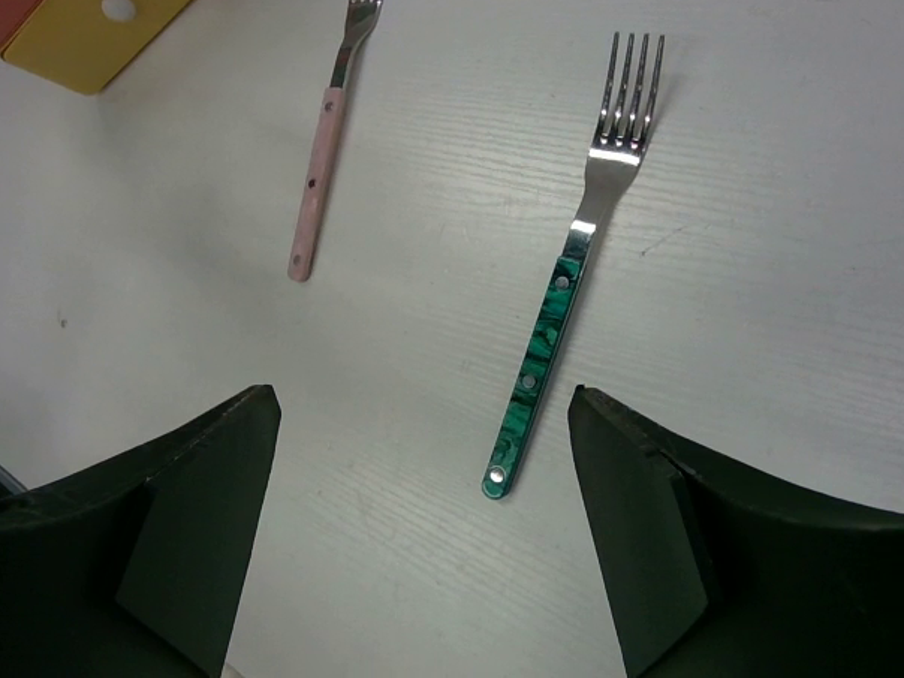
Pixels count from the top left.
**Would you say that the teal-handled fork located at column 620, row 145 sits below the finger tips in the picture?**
No.

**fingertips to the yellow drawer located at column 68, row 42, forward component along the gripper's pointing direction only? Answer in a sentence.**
Measured along the approach axis, the fingertips are short of the yellow drawer located at column 68, row 42 by 34.9 centimeters.

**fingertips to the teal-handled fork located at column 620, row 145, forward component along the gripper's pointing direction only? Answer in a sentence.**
Measured along the approach axis, the fingertips are short of the teal-handled fork located at column 620, row 145 by 14.8 centimeters.

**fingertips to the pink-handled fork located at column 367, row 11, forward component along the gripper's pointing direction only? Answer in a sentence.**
Measured along the approach axis, the fingertips are short of the pink-handled fork located at column 367, row 11 by 28.3 centimeters.

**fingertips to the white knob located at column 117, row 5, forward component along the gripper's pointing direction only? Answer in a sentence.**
Measured along the approach axis, the fingertips are short of the white knob located at column 117, row 5 by 35.2 centimeters.

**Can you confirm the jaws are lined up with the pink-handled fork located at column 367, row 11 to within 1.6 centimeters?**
no

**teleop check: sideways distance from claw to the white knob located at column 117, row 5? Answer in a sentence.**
The sideways correction needed to align the end effector with the white knob located at column 117, row 5 is 21.6 centimeters to the left.

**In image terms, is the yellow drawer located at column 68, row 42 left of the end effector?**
yes

